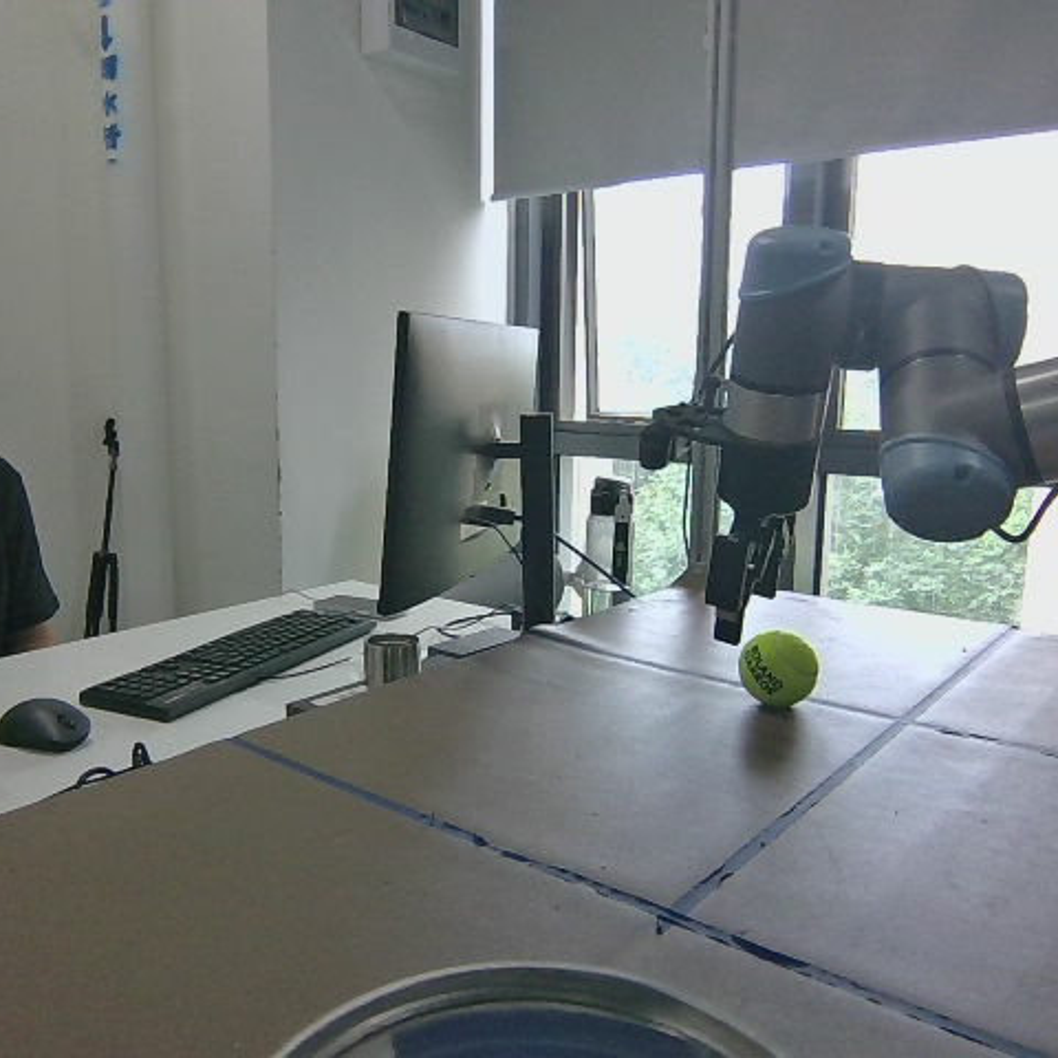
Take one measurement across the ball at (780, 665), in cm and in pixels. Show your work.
Real span ≈ 6.5 cm
Edge pixels: (752, 694), (805, 641)
Apparent span = √((805 − 752)² + (694 − 641)²) = 75 px
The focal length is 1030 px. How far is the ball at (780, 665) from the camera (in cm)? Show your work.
Depth = focal length × real span ÷ apparent span = 1030 × 6.5 ÷ 75 = 89.3 cm
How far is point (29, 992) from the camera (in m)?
0.495
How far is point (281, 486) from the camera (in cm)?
243.4
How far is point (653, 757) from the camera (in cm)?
79.3
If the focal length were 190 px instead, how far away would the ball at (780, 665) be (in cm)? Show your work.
Depth = focal length × real span ÷ apparent span = 190 × 6.5 ÷ 75 = 16.5 cm
